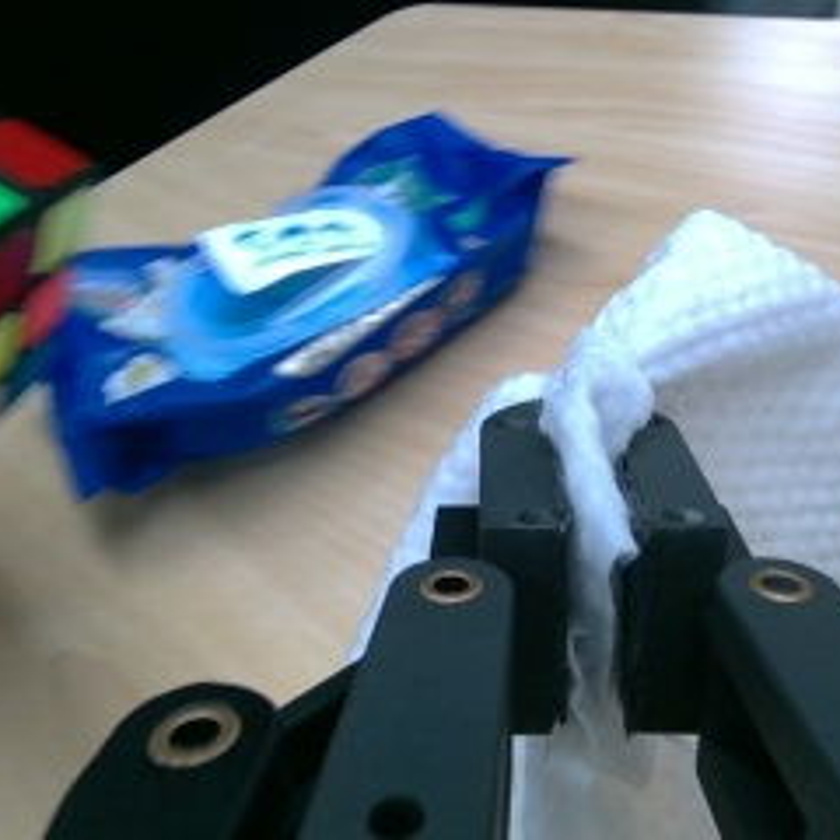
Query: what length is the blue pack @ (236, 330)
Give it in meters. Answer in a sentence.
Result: Measured end to end, the blue pack @ (236, 330) is approximately 0.186 meters.
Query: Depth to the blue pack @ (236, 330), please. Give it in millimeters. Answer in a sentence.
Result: The blue pack @ (236, 330) sits 268 millimeters from the camera.
